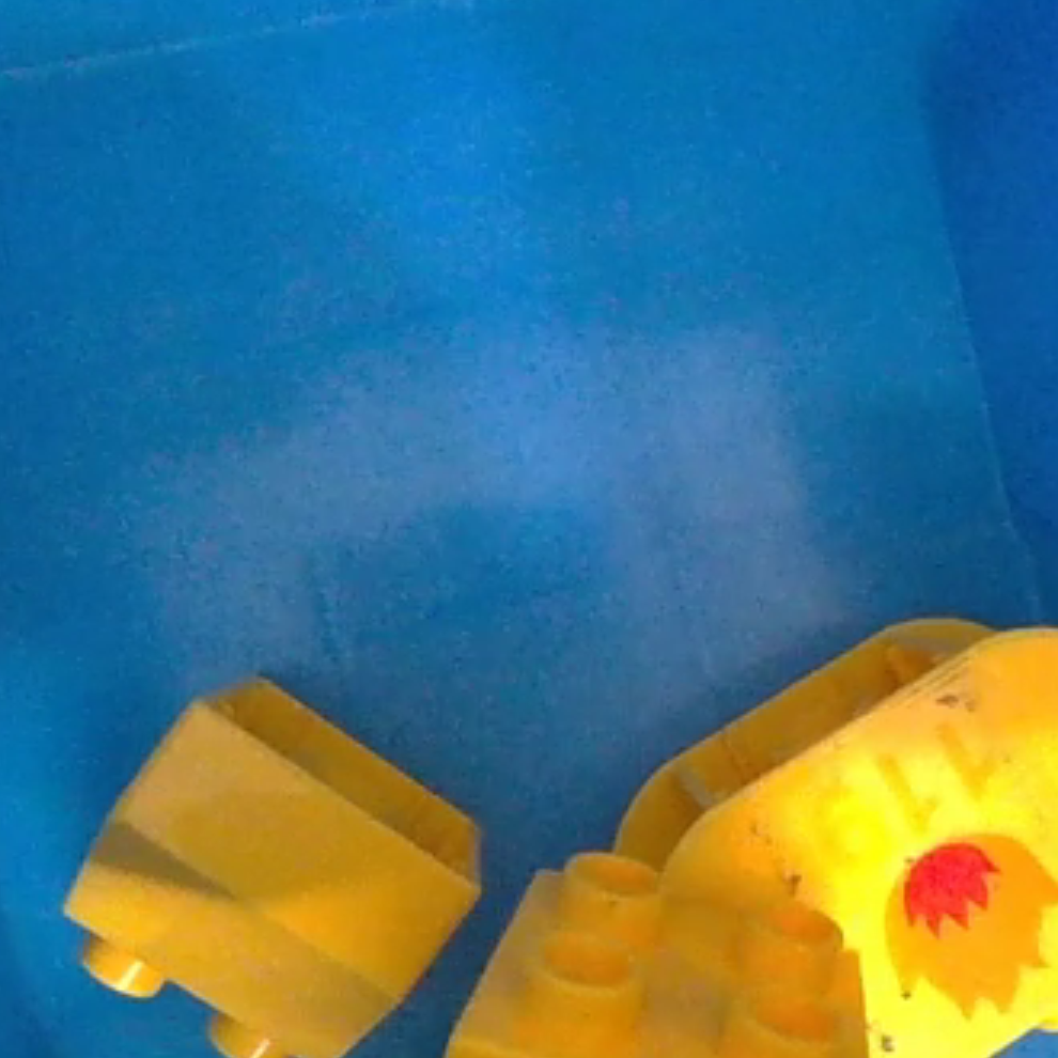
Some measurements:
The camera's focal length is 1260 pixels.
(1) Given a maximum jaw aperture of 0.013 m, is the yellow lego at pixel (274, 873) too wide to be grasped between the jaws? Format: JSON
Solution: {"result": true}
(2) Which way, up or down in the image, would the yellow lego at pixel (274, 873) have to slide to end up at the blue bin at pixel (501, 331)? Format: JSON
Solution: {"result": "up"}
(3) So in this shot, is the yellow lego at pixel (274, 873) right or left of the blue bin at pixel (501, 331)? Format: JSON
Solution: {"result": "left"}
